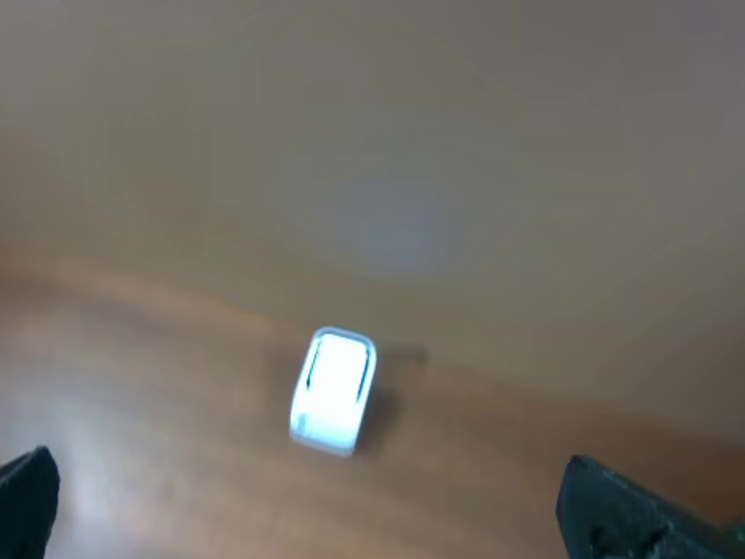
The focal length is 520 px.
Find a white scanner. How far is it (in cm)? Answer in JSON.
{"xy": [336, 378], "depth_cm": 67.4}
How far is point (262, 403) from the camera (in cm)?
72.3
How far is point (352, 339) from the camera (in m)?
0.700
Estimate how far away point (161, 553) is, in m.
0.569
